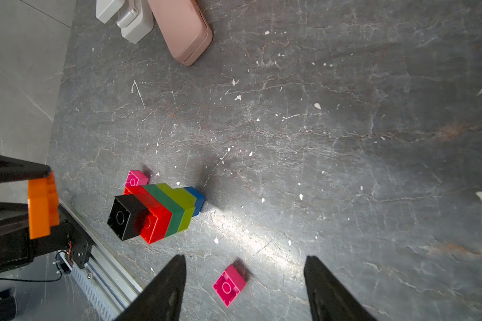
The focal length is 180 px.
<question>Which edge should a side-to-side scan start from, right or left, if the orange brick at pixel <42, 205> is meant to come after the red block at pixel <156, 211>?</question>
<answer>right</answer>
<question>If this photo were flipped left-to-right, would the orange brick at pixel <42, 205> be to the right or left of the red block at pixel <156, 211>?</question>
<answer>right</answer>
